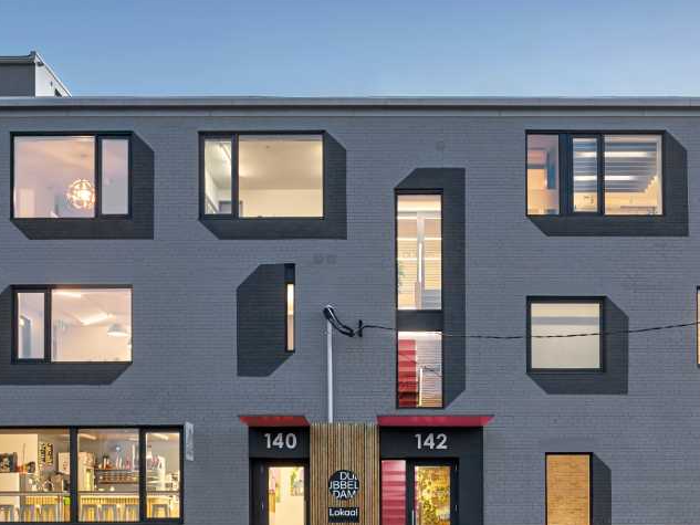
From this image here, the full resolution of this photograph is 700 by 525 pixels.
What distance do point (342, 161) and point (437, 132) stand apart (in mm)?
1771

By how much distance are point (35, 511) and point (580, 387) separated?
9.65 metres

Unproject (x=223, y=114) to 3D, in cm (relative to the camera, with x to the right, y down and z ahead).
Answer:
(-222, -266, 2306)

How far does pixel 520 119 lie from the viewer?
22.7m

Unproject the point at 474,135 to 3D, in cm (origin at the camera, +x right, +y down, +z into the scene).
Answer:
(224, -227, 2272)

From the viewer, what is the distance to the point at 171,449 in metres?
23.1

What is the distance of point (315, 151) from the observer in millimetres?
22979

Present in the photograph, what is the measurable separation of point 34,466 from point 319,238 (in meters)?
6.31

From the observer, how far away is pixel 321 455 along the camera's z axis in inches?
880

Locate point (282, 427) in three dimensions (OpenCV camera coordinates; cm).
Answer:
(-111, 278, 2238)

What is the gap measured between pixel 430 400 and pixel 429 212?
10.8 ft

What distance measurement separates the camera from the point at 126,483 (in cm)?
2309

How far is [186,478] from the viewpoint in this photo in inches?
893

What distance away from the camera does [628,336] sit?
2246 cm

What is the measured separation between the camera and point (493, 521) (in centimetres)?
2237

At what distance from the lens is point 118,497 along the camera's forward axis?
2307 cm

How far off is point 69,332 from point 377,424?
18.8ft

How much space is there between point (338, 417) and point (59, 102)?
743cm
